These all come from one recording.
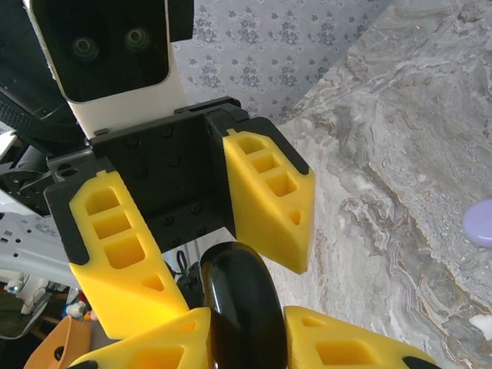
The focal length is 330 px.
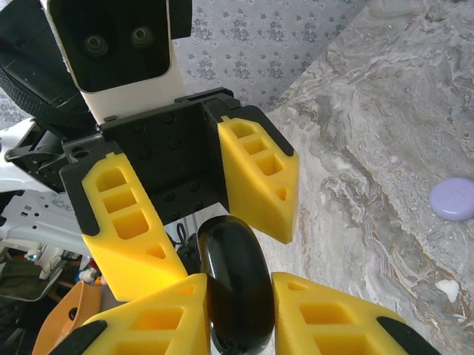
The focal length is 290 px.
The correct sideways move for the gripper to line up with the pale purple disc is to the right.
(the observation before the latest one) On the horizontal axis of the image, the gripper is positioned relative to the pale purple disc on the left.
